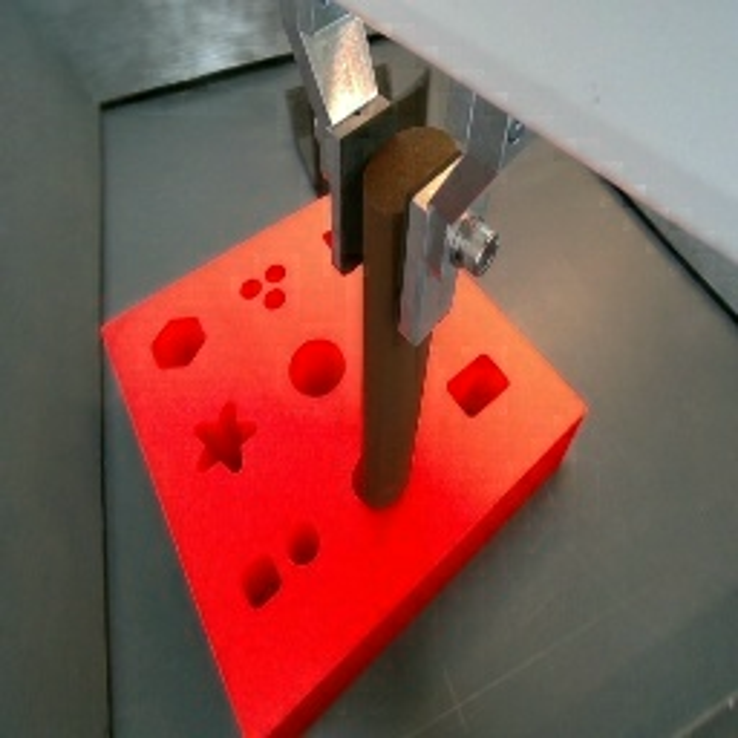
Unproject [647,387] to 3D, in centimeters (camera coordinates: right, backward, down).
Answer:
(21.7, -33.9, 0.9)

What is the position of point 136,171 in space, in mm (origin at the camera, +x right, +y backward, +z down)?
(-241, -483, -162)

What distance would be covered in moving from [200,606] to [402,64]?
55.2cm

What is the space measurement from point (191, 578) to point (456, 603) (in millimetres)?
150

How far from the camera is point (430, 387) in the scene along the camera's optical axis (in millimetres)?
280

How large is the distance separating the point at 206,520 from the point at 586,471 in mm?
246

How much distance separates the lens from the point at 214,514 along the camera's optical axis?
244mm

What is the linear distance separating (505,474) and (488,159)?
7.08 inches

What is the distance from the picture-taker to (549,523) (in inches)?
11.42

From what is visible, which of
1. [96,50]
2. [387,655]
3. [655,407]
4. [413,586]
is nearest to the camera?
[413,586]

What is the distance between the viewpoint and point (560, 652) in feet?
0.83

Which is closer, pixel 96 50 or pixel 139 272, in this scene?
pixel 139 272

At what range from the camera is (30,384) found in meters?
0.30

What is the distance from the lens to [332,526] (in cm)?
24.0

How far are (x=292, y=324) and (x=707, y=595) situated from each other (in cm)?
28.5

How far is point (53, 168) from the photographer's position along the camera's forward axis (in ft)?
1.37

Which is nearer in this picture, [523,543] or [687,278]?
[523,543]

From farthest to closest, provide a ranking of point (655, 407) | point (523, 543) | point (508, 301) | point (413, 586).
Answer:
point (508, 301) → point (655, 407) → point (523, 543) → point (413, 586)

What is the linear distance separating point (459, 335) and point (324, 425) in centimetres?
10.2

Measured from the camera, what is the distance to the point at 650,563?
276mm

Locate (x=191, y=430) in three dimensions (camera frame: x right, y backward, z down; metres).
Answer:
(-0.101, -0.269, 0.026)

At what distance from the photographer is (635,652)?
0.25m
